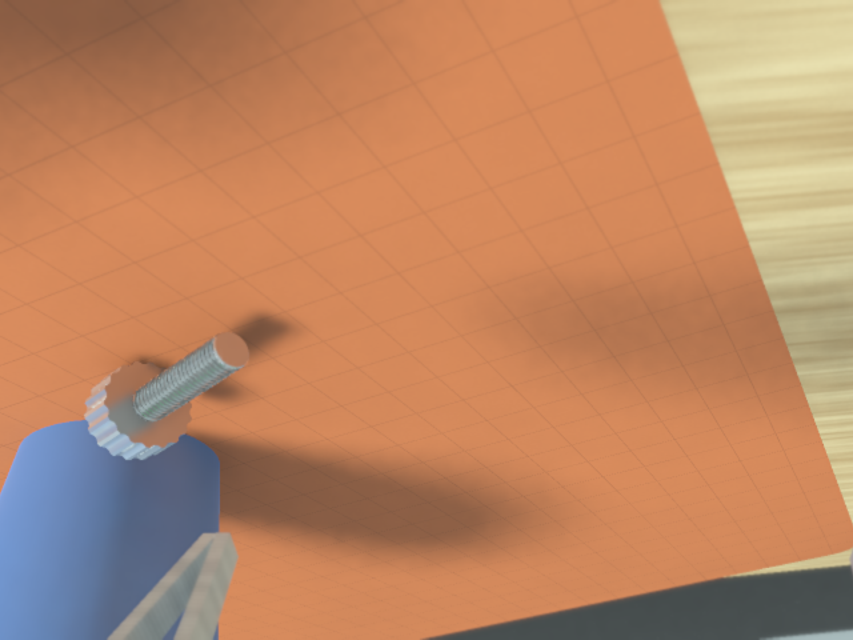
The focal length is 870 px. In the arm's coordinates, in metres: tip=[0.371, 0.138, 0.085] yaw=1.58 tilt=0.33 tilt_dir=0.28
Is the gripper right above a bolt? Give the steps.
Bolt: at (149, 406)
Spot straight below the gripper: (512, 201)
Error right in the picture ≈ -0.075 m
Error up in the picture ≈ -0.040 m
Picture right, in the arm's axes = (cos(yaw), sin(yaw)) = (cos(1.58), sin(1.58)) = (-0.009, 1.000)
Picture up, in the arm's axes = (-sin(yaw), cos(yaw)) = (-1.000, -0.009)
Move = error right × picture right + error up × picture up = -0.075 × (-0.009, 1.000) + (-0.040) × (-1.000, -0.009) = (0.041, -0.075) m
Target = tip + move = (0.371, 0.138) + (0.041, -0.075) = (0.412, 0.063) m
Distance to move = √(0.041² + (-0.075)²) = 0.085 m
Lined up (within 0.02 m)? 0.085 ≥ 0.02, so no
